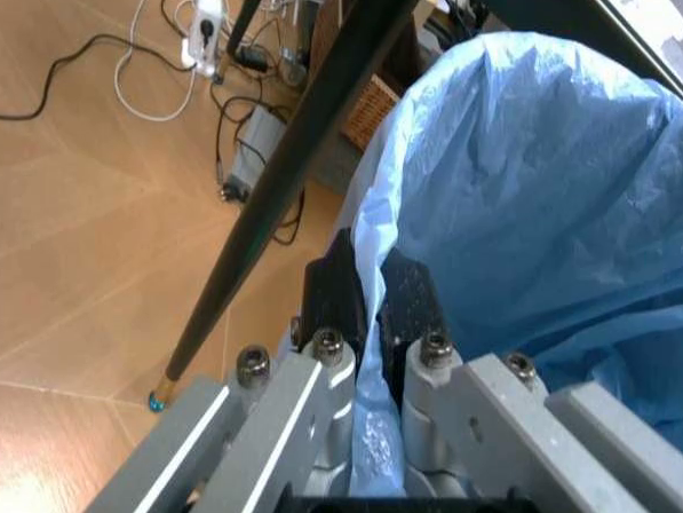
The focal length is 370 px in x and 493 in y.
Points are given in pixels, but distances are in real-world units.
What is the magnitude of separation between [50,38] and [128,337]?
63.2cm

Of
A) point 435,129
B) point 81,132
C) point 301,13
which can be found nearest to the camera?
point 435,129

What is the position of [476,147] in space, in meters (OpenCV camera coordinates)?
(0.060, -0.036, 0.164)

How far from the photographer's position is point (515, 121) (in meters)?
0.163

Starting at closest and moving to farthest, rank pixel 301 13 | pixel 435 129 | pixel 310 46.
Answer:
pixel 435 129 → pixel 310 46 → pixel 301 13

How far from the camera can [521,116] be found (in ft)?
0.530

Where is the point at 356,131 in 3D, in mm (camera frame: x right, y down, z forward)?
(46, -297, 1166)

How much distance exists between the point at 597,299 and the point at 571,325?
18 millimetres

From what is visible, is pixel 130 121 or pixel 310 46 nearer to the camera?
pixel 130 121

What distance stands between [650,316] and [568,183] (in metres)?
0.067

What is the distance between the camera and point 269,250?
1.000 meters

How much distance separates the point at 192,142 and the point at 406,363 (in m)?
1.043

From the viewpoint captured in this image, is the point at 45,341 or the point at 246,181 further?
the point at 246,181

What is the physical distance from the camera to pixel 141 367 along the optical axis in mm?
719

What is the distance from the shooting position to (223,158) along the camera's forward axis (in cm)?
103.8

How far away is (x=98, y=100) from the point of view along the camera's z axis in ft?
2.936

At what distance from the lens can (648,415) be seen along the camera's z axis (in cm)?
19.5

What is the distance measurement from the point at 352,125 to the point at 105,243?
2.351ft

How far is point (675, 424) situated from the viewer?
0.187 meters

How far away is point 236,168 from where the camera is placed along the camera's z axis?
39.27 inches

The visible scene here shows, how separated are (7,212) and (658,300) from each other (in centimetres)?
96.1

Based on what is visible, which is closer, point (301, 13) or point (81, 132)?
point (81, 132)

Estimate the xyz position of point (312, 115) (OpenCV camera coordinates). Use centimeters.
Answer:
(-3.0, -10.9, 37.8)
